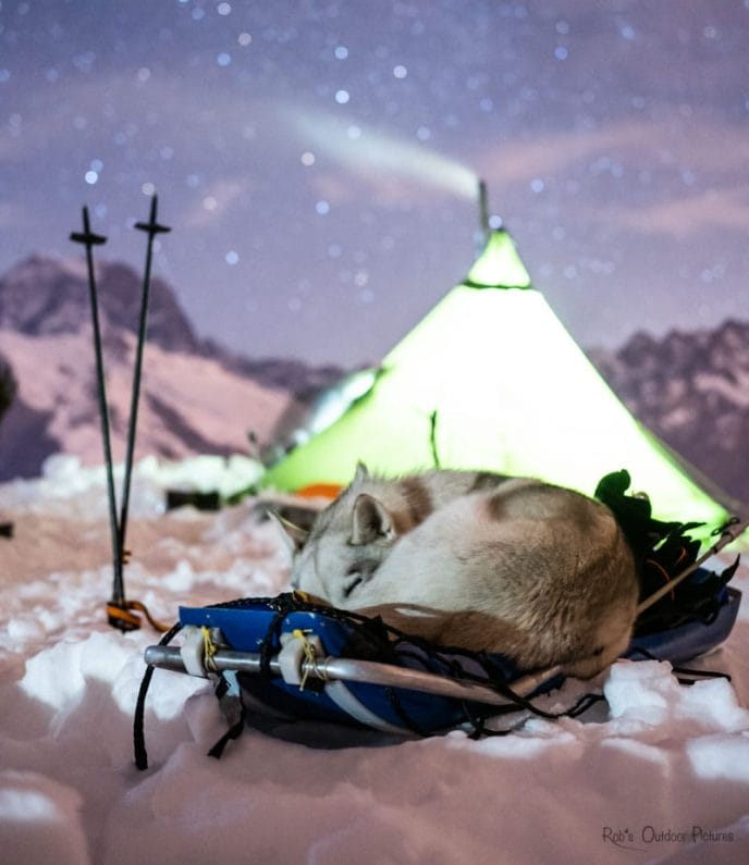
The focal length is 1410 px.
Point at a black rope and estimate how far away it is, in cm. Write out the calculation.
Position in the image: (143, 705)
Edge pixels: (135, 764), (177, 622)
Size in the image = √((177 − 135)² + (764 − 622)²) = 148 px
Actual size ≈ 22.3 cm
Depth = focal length × actual size / size in the image = 1410 × 22.3 / 148 = 212.5 cm
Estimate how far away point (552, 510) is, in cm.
227.7
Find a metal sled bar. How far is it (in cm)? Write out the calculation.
Position in the image: (360, 675)
Edge pixels: (145, 655), (556, 675)
Size in the image = √((556 − 145)² + (675 − 655)²) = 411 px
Actual size ≈ 59.4 cm
Depth = focal length × actual size / size in the image = 1410 × 59.4 / 411 = 203.8 cm
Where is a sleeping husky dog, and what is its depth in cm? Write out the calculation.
Position in the image: (479, 566)
Edge pixels: (290, 530), (636, 598)
Size in the image = √((636 − 290)² + (598 − 530)²) = 353 px
Actual size ≈ 55.3 cm
Depth = focal length × actual size / size in the image = 1410 × 55.3 / 353 = 220.9 cm
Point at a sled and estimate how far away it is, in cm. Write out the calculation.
Position in the image: (384, 664)
Edge pixels: (149, 664), (728, 633)
Size in the image = √((728 − 149)² + (664 − 633)²) = 580 px
Actual size ≈ 85.4 cm
Depth = focal length × actual size / size in the image = 1410 × 85.4 / 580 = 207.6 cm
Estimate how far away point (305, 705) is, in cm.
212.3
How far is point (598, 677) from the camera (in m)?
2.264
